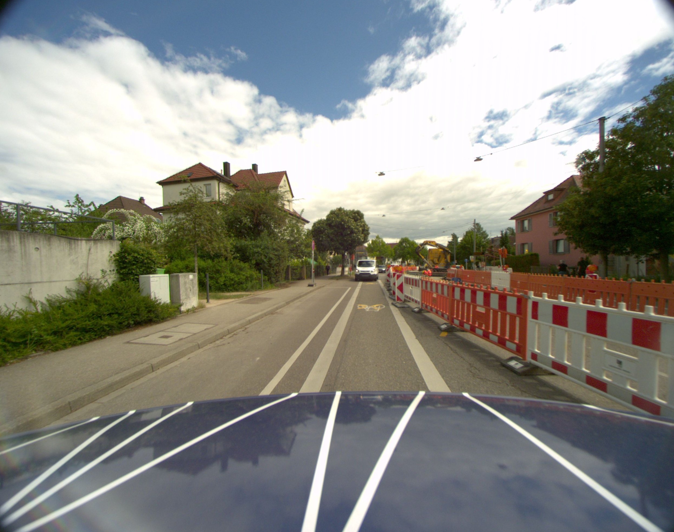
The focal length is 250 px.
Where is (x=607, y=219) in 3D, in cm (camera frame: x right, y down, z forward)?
(1412, -243, 1279)

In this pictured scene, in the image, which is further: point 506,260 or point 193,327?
point 506,260

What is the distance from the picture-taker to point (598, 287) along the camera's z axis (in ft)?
23.3

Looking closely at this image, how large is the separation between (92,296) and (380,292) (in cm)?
1113

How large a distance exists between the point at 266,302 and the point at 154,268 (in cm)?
435

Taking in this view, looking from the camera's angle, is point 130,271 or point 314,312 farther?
point 314,312

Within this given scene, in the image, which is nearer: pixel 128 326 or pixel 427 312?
pixel 128 326

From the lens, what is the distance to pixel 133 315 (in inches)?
211

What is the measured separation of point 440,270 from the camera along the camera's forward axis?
30.6 meters

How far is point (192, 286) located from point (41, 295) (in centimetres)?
338

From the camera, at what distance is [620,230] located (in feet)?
44.5

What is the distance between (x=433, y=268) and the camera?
31.3 meters

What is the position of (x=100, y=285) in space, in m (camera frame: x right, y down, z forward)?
(-5.04, 0.41, 5.30)

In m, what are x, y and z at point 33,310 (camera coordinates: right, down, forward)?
(-5.41, 0.80, 4.44)

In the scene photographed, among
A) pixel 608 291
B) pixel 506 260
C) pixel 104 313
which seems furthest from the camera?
pixel 506 260

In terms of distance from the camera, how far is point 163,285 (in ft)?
21.9

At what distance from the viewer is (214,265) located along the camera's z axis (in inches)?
599

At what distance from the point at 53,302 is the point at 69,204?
110ft

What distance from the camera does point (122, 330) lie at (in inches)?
206

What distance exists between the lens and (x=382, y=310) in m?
8.24

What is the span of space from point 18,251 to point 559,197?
36.5 meters

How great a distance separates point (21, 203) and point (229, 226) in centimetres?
976

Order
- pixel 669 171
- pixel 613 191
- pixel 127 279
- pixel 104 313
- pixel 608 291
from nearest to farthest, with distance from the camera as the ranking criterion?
pixel 104 313
pixel 127 279
pixel 608 291
pixel 613 191
pixel 669 171
